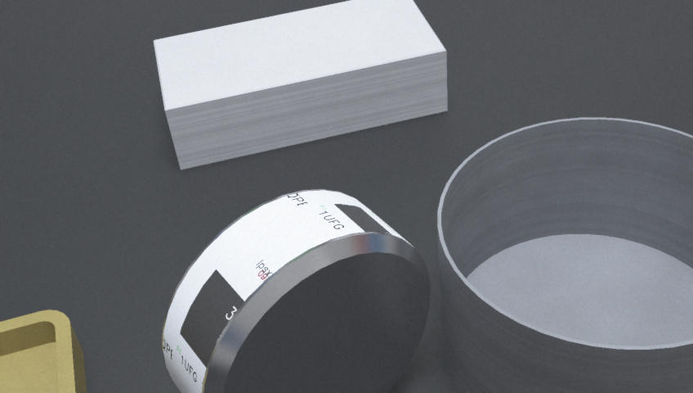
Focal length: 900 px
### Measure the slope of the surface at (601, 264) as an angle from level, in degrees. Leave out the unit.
0

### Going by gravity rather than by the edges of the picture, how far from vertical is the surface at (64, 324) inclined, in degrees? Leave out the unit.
90

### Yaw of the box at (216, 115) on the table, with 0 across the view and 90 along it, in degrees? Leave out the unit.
14

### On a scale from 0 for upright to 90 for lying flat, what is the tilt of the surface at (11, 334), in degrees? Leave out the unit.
1

